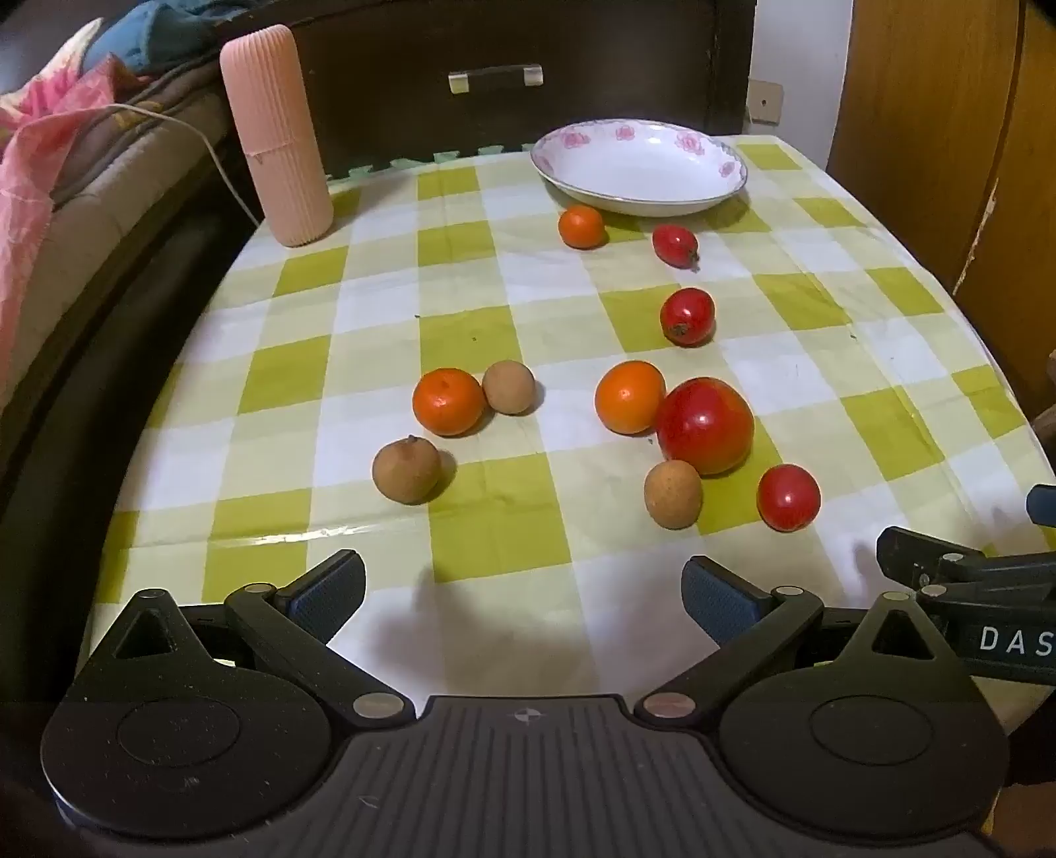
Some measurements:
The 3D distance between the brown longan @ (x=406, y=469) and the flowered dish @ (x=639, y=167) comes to 36.3 centimeters.
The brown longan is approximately 2.9 centimeters in width.
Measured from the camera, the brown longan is 19.8 centimeters away.
